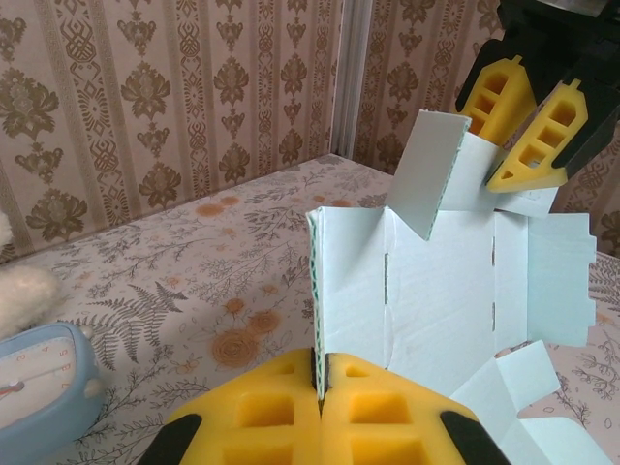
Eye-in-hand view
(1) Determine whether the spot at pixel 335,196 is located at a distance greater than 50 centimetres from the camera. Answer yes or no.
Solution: Yes.
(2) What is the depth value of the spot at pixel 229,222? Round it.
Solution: 54 centimetres.
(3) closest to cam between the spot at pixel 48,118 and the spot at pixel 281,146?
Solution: The spot at pixel 48,118.
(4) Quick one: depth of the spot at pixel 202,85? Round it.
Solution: 56 centimetres.
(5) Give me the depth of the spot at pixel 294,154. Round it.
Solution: 78 centimetres.
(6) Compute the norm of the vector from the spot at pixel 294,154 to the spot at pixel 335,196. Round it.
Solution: 19 centimetres.
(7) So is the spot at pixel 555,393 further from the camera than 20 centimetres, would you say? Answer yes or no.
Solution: Yes.
